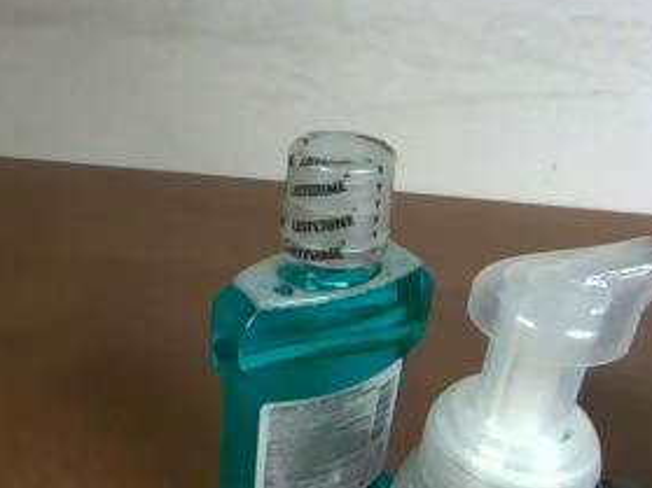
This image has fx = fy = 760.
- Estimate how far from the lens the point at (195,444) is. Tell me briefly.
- The distance from the camera to the point at (195,444) is 352 mm.
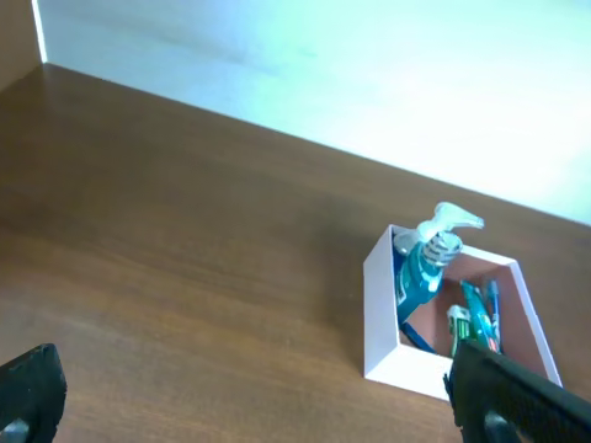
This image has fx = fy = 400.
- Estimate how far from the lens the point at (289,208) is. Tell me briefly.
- The distance from the camera to the point at (289,208) is 677 mm.
